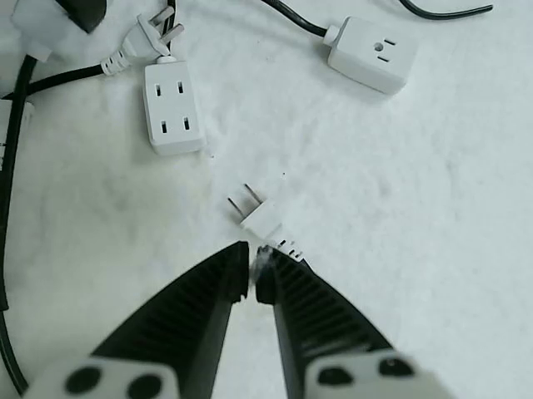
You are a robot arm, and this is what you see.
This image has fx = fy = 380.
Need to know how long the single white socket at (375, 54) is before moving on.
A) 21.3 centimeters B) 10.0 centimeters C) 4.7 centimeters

C

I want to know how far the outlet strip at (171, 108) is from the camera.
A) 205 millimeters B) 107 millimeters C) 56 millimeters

A

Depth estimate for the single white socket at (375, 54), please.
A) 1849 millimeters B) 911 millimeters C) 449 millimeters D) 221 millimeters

D

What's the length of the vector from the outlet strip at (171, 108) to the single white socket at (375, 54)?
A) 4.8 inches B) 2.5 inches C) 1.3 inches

A

